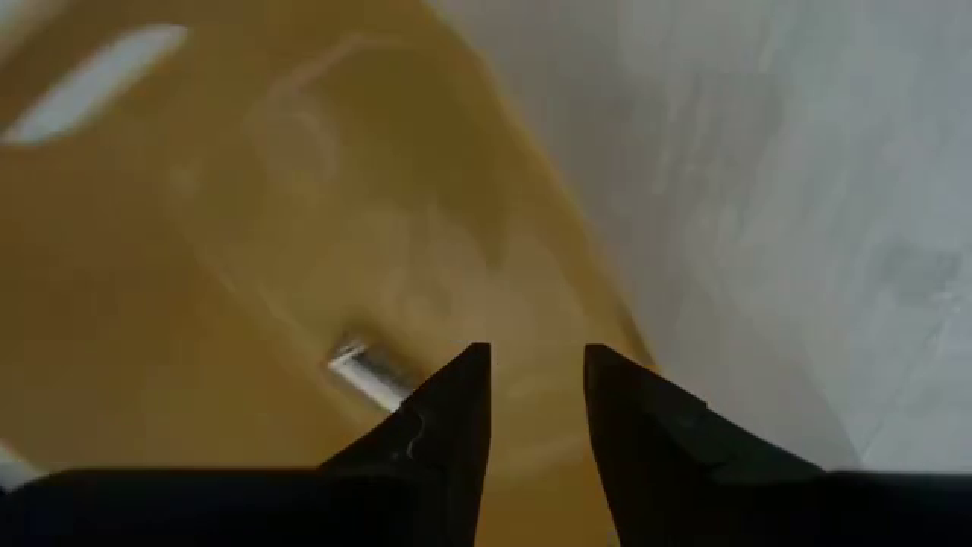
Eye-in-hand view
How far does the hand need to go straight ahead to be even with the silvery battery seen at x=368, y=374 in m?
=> 0.03 m
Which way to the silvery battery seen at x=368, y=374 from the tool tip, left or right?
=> left
